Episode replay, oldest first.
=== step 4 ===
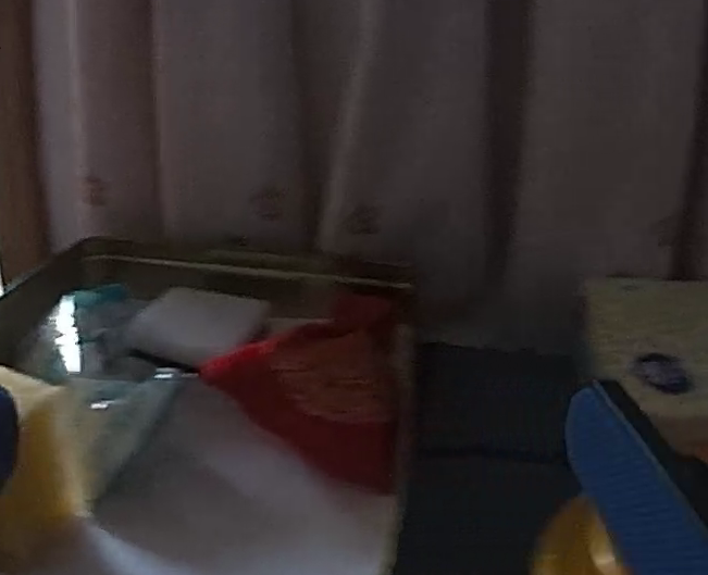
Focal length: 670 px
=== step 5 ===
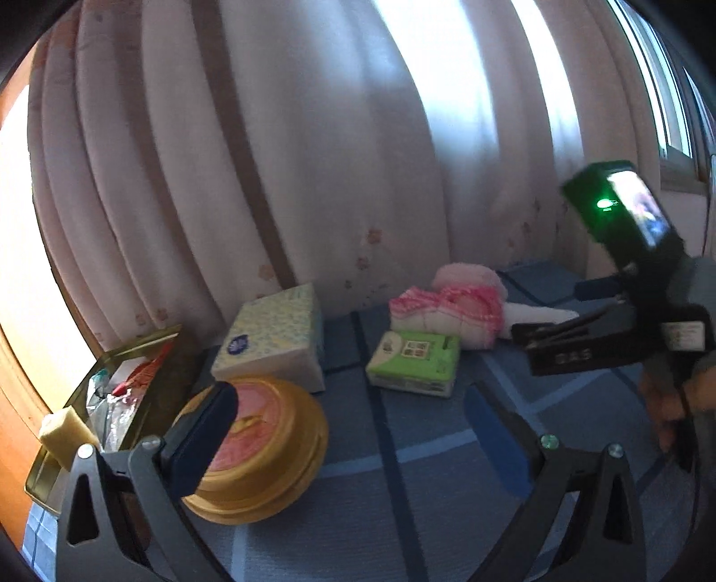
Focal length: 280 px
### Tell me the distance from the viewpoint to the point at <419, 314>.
228 mm.

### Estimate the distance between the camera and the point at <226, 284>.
304 mm.

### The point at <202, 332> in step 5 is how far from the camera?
331 mm.

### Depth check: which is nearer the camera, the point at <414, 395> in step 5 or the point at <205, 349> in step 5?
The point at <414, 395> in step 5.

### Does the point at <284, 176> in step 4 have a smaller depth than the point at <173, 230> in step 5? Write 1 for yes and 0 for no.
0

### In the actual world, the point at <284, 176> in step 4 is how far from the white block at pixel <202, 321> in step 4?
90 mm.

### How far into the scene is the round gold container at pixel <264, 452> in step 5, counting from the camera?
124 mm.

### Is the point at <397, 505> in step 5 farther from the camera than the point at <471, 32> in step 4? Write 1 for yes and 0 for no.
0

